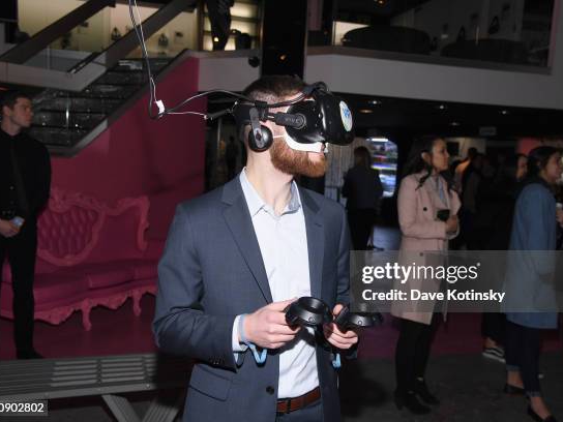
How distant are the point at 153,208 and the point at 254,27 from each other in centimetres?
449

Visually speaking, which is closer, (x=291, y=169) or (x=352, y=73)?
(x=291, y=169)

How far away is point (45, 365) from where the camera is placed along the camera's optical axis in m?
2.76

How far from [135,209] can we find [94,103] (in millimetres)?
2054

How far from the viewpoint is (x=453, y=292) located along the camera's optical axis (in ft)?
19.1

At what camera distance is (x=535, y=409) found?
11.2 feet

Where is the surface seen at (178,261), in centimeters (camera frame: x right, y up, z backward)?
(-28, -14, -148)

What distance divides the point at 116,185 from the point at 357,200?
10.8ft

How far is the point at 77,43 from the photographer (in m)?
8.39

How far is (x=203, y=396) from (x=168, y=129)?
20.9ft

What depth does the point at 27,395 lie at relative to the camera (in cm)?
245

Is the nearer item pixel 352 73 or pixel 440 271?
pixel 440 271

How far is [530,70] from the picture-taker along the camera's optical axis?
8.38 meters

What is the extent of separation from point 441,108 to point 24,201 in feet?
23.9

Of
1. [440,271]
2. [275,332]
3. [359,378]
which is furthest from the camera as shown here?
[359,378]

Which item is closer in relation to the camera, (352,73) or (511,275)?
(511,275)

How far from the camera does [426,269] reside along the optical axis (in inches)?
133

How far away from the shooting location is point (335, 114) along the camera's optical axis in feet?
4.88

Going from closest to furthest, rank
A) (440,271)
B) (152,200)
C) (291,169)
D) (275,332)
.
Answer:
(275,332) < (291,169) < (440,271) < (152,200)

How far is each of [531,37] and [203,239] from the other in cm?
879

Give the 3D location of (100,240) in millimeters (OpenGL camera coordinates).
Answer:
(-1894, -310, -5678)

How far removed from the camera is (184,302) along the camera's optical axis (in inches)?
57.8

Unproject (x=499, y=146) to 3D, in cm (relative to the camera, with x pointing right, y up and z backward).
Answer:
(592, 176, -1446)
